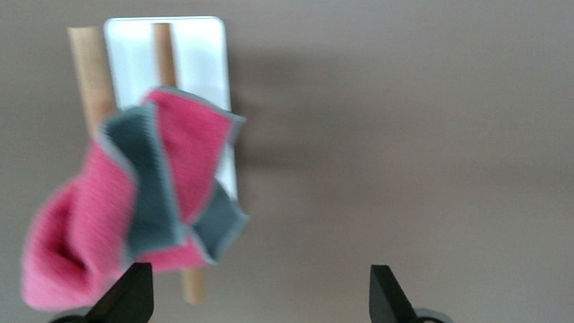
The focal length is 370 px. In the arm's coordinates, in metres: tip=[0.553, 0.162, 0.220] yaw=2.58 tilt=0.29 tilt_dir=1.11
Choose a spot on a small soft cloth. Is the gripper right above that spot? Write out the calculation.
Small soft cloth: pixel (144, 199)
Spot straight below the gripper: (268, 110)
Gap right in the picture ≈ -0.078 m
Gap up in the picture ≈ -0.006 m
Picture right, in the arm's axes = (cos(yaw), sin(yaw)) = (cos(2.58), sin(2.58)) = (-0.846, 0.533)
Picture up, in the arm's axes = (-sin(yaw), cos(yaw)) = (-0.533, -0.846)
Move = gap right × picture right + gap up × picture up = -0.078 × (-0.846, 0.533) + (-0.006) × (-0.533, -0.846) = (0.069, -0.036) m
New position = tip + move = (0.553, 0.162) + (0.069, -0.036) = (0.622, 0.126) m
Distance to move = √(0.069² + (-0.036)²) = 0.078 m
Lined up (within 0.02 m)? 0.078 ≥ 0.02, so no
